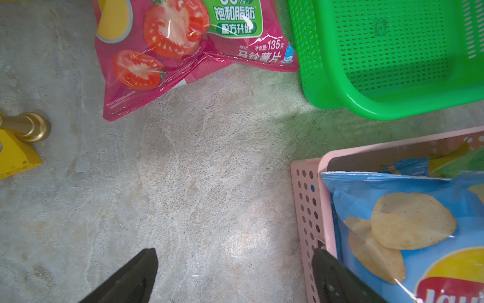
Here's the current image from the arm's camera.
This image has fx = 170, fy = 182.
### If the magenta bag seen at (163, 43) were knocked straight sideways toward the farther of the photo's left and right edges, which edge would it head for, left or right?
right

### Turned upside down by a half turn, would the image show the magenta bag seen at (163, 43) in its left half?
no

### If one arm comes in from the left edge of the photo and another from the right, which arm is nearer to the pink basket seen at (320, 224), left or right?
right

